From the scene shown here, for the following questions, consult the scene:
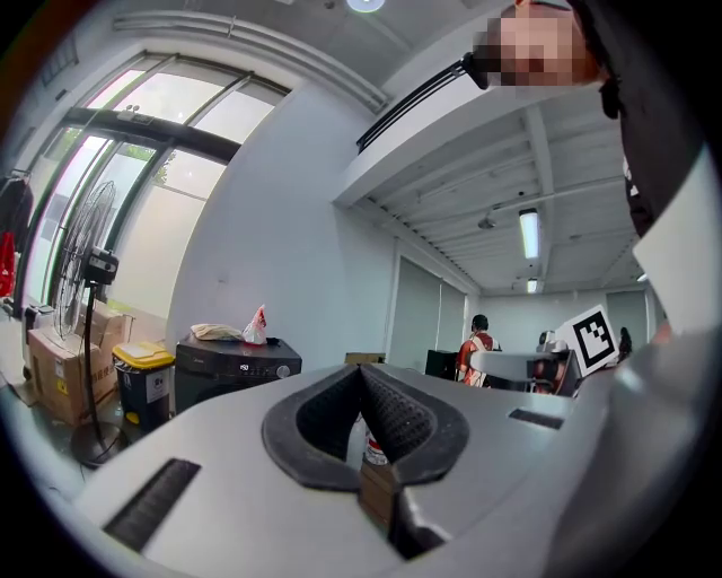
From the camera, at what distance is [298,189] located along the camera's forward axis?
1.631m

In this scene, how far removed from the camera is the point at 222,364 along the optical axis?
58.0cm

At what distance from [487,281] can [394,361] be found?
356.2 centimetres

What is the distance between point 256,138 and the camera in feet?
4.374

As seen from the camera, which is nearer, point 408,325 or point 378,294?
point 378,294

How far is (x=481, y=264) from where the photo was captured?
10.505 feet

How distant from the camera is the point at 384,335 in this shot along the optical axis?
7.328ft

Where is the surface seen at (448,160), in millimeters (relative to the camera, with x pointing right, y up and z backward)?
(854, 1195, -1326)

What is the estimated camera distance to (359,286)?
2.033 m

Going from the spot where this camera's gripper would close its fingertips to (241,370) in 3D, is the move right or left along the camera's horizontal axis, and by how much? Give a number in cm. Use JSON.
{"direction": "left", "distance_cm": 53.7}

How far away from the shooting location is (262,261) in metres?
1.394

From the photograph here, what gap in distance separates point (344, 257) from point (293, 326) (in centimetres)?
93.3

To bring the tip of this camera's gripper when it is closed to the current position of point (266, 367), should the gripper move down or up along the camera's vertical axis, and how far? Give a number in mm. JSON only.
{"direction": "down", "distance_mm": 339}

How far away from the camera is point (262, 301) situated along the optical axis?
53.97 inches

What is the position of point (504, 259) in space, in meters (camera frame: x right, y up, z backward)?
(2.819, 0.489, -2.717)

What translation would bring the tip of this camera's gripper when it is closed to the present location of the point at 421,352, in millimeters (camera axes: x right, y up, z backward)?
(1134, -1231, -2842)

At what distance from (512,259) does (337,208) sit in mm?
3327

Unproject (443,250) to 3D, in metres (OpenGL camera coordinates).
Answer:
(1.605, 0.656, -3.040)

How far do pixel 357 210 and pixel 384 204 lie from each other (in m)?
0.405

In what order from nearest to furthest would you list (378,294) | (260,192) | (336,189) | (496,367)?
(496,367), (260,192), (336,189), (378,294)

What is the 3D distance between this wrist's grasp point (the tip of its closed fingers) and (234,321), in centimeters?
154.6

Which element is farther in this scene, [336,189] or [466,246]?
[466,246]

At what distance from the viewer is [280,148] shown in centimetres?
150.1

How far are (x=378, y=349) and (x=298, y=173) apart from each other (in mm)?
2343

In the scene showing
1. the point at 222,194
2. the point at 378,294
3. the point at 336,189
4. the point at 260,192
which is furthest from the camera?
the point at 378,294

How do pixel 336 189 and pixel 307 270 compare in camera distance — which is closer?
pixel 307 270

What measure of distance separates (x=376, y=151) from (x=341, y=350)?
204.0 centimetres
